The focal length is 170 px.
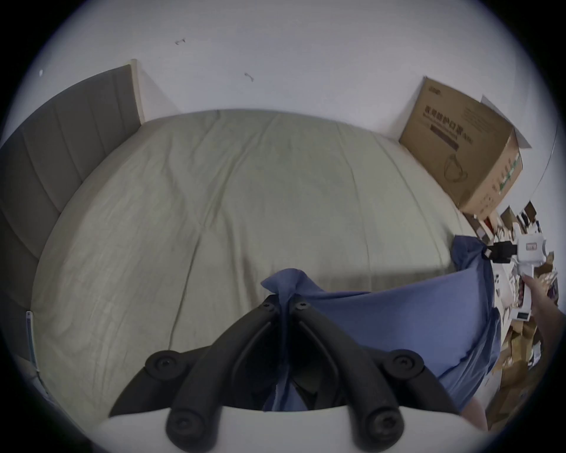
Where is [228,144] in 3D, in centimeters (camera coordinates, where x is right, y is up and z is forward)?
(-15.0, 22.7, 40.9)

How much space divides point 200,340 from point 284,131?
59.1 cm

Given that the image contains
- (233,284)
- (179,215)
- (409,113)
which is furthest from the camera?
(409,113)

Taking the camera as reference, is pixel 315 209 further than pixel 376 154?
No

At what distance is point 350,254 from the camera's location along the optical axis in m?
0.249

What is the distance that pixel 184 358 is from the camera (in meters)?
0.047

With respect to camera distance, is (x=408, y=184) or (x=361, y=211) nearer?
(x=361, y=211)

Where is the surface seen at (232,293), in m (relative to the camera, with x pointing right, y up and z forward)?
(-0.062, -0.081, 0.190)

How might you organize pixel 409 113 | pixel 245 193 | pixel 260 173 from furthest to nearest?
pixel 409 113, pixel 260 173, pixel 245 193

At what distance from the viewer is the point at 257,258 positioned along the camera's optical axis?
0.734 feet

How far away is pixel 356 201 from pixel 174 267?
0.352m

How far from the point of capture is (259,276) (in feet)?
0.688

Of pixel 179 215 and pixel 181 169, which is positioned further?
pixel 181 169

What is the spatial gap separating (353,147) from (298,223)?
0.434 m

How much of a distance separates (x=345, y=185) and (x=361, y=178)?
0.075 metres

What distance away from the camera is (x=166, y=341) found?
0.137 m

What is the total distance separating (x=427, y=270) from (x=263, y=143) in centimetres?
50.7

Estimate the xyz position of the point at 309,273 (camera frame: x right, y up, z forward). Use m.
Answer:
(0.035, -0.063, 0.222)

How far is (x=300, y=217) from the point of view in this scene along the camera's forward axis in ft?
0.917

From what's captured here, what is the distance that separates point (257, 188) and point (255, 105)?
632 mm

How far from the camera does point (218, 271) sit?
0.204 meters

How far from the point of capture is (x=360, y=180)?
385 mm

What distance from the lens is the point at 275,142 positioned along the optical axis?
443 millimetres
